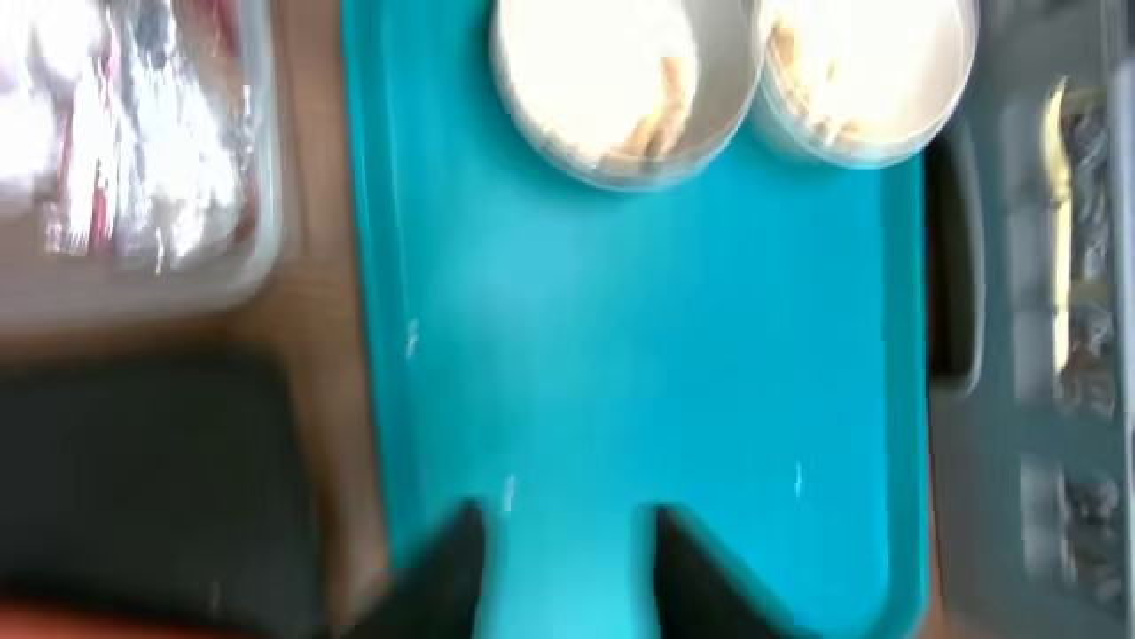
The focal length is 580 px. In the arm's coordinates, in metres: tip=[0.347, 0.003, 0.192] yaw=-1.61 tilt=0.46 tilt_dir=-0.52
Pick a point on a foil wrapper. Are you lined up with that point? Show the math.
Foil wrapper: pixel (169, 151)
Where the gripper would land: (476, 369)
Error right in the image ~ -0.122 m
Error up in the image ~ 0.091 m
Image right, in the arm's axes = (cos(yaw), sin(yaw)) = (cos(-1.61), sin(-1.61)) = (-0.039, -0.999)
Image up, in the arm's axes = (-sin(yaw), cos(yaw)) = (0.999, -0.039)
Move = error right * image right + error up * image up = -0.122 * (-0.039, -0.999) + 0.091 * (0.999, -0.039) = (0.096, 0.118) m
New position = tip + move = (0.347, 0.003) + (0.096, 0.118) = (0.443, 0.121) m
Length of the move = sqrt(0.096**2 + 0.118**2) = 0.152 m
Lined up (within 0.02 m)? 0.152 >= 0.02, so no
